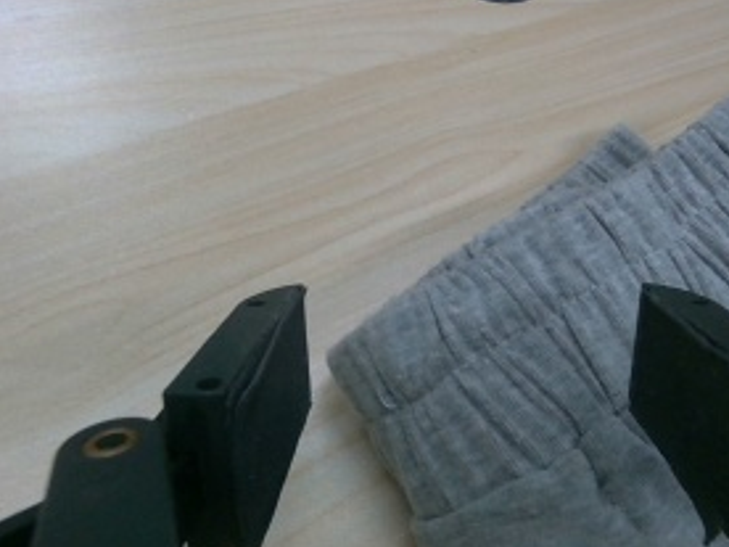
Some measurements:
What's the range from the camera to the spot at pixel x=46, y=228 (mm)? 162 mm
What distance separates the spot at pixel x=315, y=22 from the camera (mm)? 213 mm
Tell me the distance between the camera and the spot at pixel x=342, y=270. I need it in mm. 167 mm
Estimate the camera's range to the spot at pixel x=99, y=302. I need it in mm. 154 mm
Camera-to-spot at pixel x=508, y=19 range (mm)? 229 mm
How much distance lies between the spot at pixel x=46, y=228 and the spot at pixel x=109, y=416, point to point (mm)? 56 mm
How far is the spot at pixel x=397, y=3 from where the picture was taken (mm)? 224 mm
